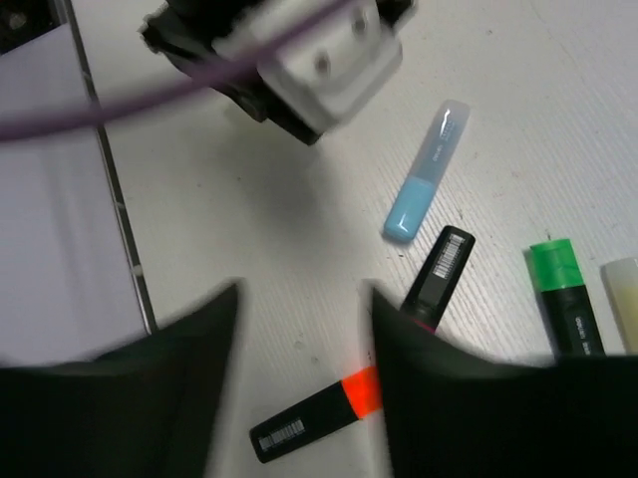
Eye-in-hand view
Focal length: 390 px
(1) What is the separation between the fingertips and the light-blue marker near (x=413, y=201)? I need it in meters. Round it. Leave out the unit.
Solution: 0.16
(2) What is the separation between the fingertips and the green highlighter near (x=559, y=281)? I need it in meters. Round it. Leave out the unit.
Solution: 0.19
